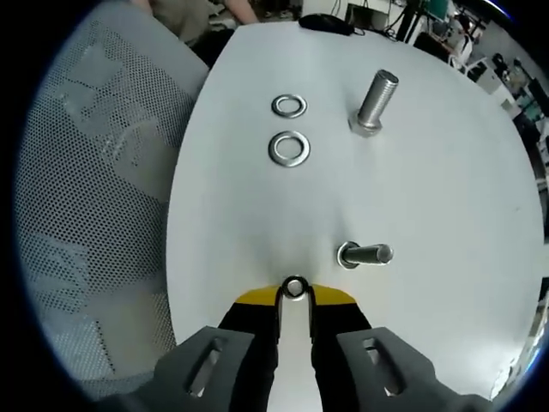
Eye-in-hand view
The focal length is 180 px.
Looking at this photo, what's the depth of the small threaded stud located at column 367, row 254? 8.4 centimeters.
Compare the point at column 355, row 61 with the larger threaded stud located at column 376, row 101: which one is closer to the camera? The larger threaded stud located at column 376, row 101.
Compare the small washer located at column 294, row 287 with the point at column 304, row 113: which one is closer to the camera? The small washer located at column 294, row 287.
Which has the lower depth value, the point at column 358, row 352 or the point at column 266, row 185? The point at column 358, row 352.
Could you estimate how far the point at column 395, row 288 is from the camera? 12.2 centimeters.
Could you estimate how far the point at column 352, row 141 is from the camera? 15.5 centimeters.
